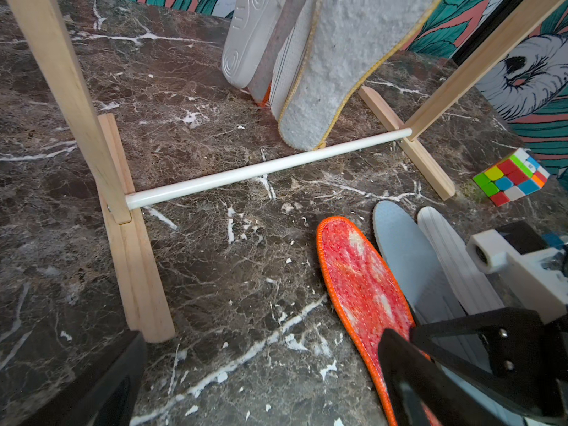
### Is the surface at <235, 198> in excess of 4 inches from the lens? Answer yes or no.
yes

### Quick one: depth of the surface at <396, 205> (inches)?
13.4 inches

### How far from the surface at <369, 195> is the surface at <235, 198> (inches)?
7.4 inches

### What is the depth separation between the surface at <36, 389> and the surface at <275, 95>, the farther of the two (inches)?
5.4 inches

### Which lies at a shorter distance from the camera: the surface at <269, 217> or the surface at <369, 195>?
the surface at <269, 217>

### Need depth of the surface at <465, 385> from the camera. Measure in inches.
9.7 inches

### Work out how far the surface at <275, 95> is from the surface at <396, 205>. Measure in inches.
8.2 inches

